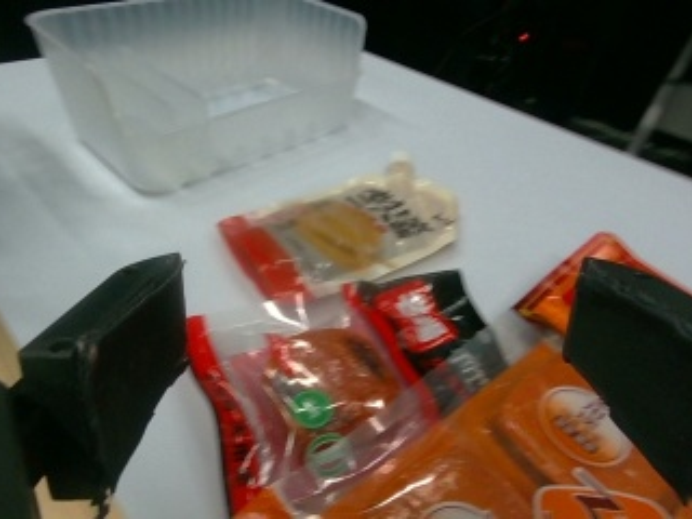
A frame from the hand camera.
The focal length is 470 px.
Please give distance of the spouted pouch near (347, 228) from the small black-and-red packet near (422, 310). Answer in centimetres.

7.4 centimetres

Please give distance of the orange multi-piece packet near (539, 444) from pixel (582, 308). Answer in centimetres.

12.3 centimetres

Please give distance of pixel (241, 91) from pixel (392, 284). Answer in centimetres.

31.2 centimetres

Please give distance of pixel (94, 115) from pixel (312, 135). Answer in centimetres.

17.4 centimetres

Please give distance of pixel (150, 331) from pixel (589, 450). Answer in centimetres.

18.1 centimetres

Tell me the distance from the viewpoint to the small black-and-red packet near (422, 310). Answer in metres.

0.252 metres

